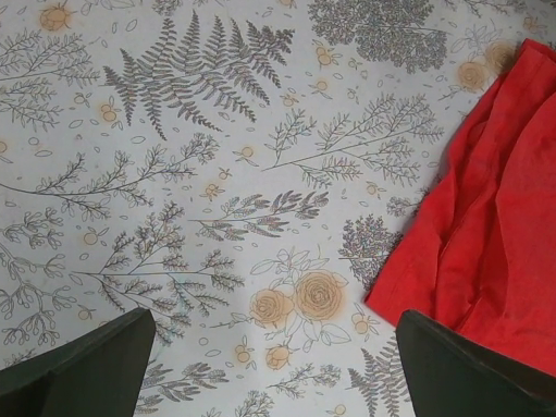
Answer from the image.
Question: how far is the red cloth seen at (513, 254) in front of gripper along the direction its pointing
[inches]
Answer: 5.9 in.

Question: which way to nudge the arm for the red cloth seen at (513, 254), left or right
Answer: Right.

